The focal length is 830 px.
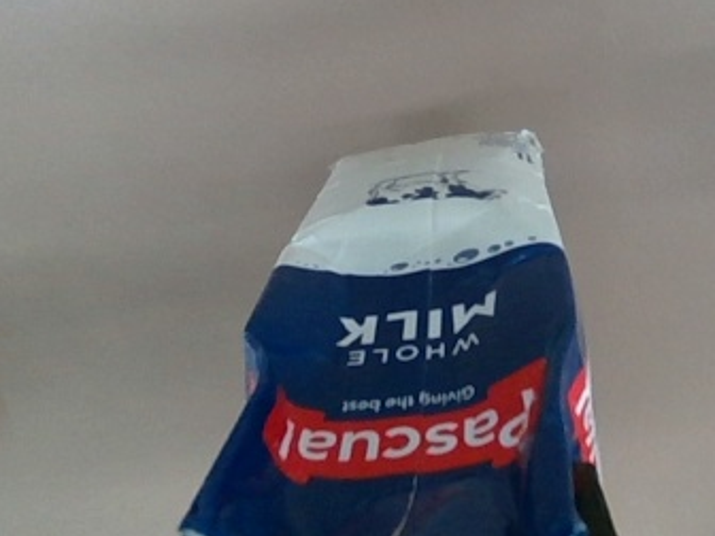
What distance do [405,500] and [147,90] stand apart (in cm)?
39.0

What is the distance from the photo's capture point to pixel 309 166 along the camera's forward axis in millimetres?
468

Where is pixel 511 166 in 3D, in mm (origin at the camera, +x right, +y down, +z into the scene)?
(47, -30, 244)

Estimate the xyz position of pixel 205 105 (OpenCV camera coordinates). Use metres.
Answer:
(-0.084, -0.091, 0.467)

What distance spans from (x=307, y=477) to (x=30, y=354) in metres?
0.49

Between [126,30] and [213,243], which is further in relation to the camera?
[213,243]

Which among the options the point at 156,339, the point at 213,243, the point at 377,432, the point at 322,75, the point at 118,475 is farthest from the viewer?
the point at 118,475

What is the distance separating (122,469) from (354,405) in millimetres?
503

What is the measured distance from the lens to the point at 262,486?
0.444 ft

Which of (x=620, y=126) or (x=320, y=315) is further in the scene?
(x=620, y=126)

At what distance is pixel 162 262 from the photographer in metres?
0.52

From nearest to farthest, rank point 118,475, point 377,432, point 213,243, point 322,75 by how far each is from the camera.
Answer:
point 377,432, point 322,75, point 213,243, point 118,475

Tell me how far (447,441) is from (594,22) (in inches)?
12.26

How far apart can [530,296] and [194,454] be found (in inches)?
18.04

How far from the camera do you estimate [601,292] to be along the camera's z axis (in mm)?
456

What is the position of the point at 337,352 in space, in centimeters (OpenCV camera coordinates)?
(-0.3, 1.6, 16.5)

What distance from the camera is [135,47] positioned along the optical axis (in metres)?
0.46

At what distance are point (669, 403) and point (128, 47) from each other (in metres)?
0.37

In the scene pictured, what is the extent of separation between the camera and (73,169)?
20.02 inches

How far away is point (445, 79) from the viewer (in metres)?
0.42

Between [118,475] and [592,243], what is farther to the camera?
[118,475]

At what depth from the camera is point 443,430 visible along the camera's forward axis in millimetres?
140

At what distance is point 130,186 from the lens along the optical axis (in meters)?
0.50
